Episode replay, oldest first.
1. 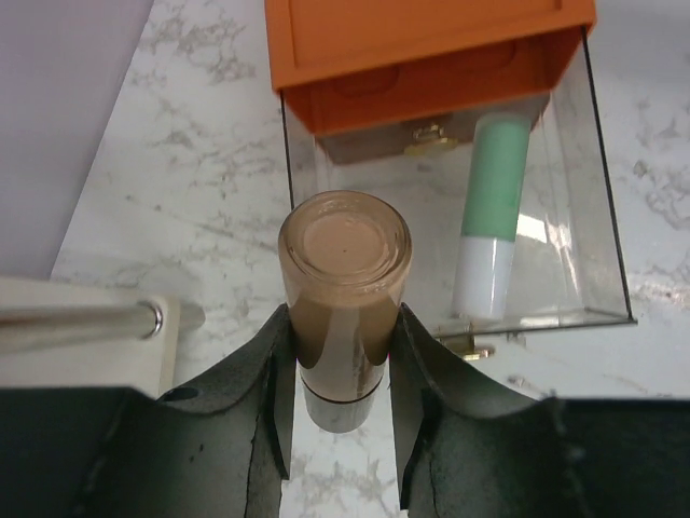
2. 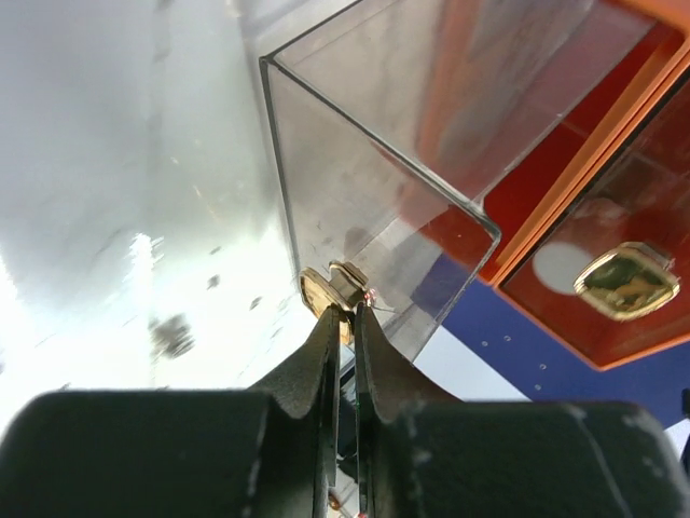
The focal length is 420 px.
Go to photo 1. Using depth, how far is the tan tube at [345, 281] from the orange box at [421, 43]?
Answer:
16.7 cm
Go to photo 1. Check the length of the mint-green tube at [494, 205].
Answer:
11.9 cm
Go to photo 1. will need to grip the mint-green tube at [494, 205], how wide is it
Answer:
3.0 cm
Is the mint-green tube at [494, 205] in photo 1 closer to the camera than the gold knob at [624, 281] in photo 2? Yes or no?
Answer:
No
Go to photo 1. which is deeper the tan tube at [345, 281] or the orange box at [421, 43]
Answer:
The orange box
